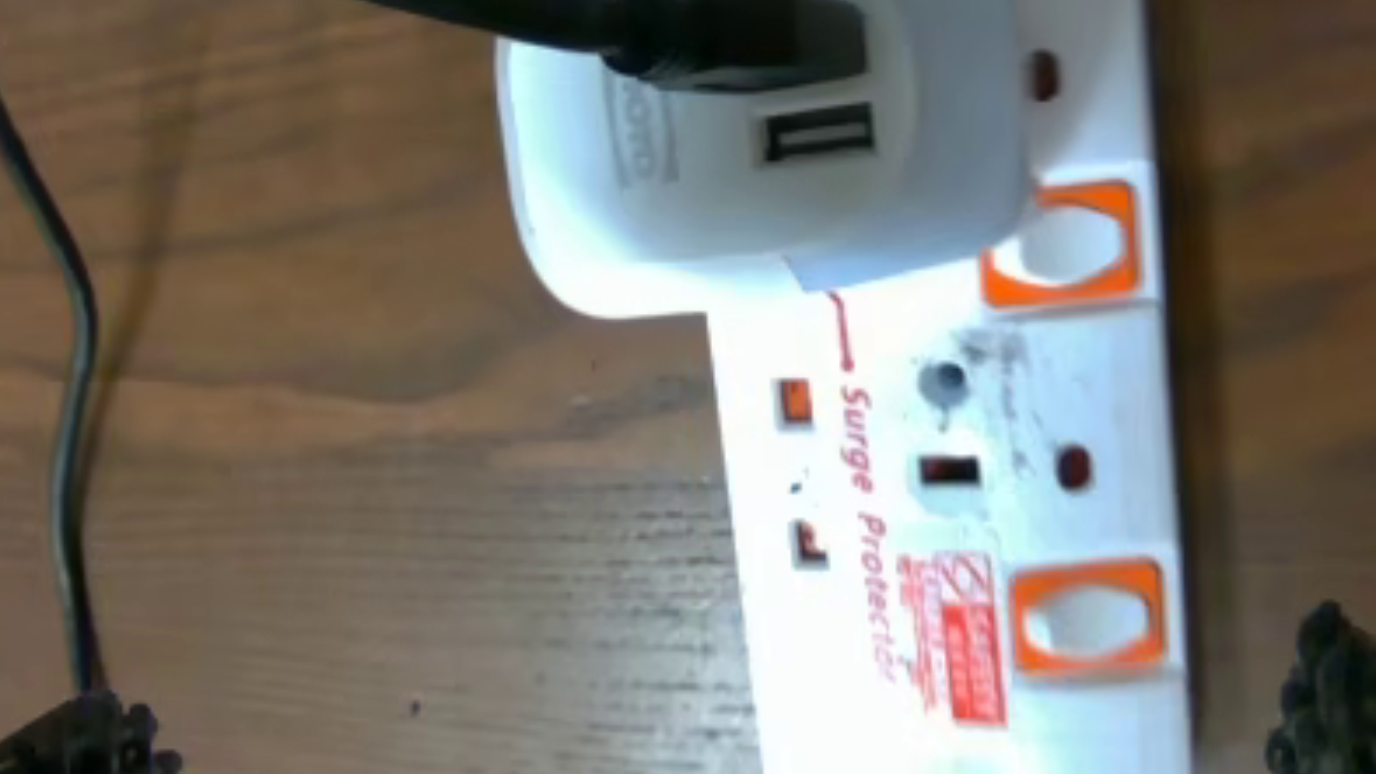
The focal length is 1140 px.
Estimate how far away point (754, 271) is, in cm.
13.8
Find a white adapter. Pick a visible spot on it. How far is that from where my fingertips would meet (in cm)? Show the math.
Where the fingertips would meet: pixel (666, 751), depth ≈ 9.5 cm
White adapter: pixel (705, 201), depth ≈ 13.7 cm
Ahead = object depth - fingertip depth = 13.7 - 9.5 = 4.2 cm
Right of the fingertips ≈ 0.5 cm
Down from the fingertips ≈ -5.1 cm
Distance = √(ahead² + right² + down²) = √(4.2² + 0.5² + (-5.1)²) = 6.6 cm
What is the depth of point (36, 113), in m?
0.26
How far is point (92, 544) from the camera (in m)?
0.28
